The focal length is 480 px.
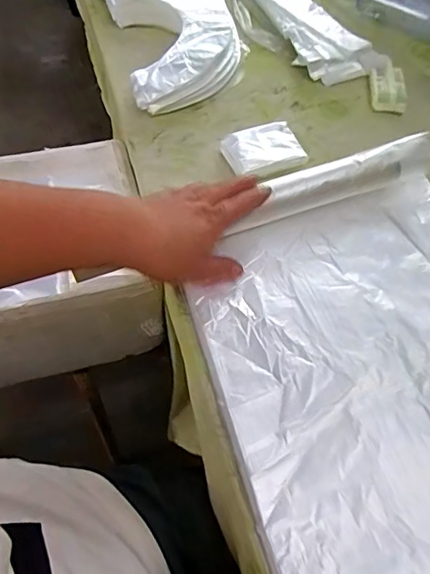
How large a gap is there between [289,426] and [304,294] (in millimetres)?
132

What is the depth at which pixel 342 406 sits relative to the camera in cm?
39.9

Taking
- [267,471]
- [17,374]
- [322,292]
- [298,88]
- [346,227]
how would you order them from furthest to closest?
[298,88] > [17,374] > [346,227] > [322,292] > [267,471]

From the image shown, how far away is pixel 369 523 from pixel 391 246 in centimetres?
26.9

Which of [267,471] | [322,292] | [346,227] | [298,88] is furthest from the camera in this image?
[298,88]

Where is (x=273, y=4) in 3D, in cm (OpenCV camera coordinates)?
(9.9, -47.3, 78.7)

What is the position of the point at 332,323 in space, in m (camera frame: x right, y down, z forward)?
(0.110, 0.032, 0.445)

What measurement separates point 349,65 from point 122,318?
0.48 metres

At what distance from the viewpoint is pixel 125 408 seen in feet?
3.41

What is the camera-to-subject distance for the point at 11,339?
54.4cm

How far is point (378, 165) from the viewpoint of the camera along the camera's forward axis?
1.686 ft

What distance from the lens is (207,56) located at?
2.165 feet

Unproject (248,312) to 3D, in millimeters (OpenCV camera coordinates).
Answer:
(32, 22, 450)

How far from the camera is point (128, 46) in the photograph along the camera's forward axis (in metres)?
0.78

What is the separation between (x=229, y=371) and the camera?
1.368 feet

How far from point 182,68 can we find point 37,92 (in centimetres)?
142.1

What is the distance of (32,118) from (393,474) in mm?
1816

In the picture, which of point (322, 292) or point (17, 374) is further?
point (17, 374)

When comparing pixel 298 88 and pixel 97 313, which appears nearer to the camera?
pixel 97 313

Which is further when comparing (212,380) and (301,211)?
(301,211)

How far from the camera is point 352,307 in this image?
17.93 inches

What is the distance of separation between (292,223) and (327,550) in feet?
1.01

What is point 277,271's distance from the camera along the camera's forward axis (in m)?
0.48
